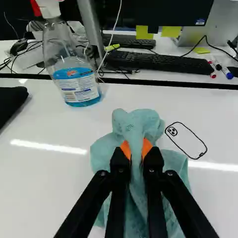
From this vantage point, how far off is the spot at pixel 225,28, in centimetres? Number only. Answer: 52.2
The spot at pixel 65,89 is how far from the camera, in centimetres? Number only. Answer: 33.8
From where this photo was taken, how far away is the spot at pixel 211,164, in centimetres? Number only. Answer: 22.7
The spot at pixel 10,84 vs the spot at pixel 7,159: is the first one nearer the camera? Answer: Nope.
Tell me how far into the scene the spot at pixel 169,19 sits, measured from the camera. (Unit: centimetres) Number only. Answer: 41.0
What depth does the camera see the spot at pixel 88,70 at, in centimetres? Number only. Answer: 31.5
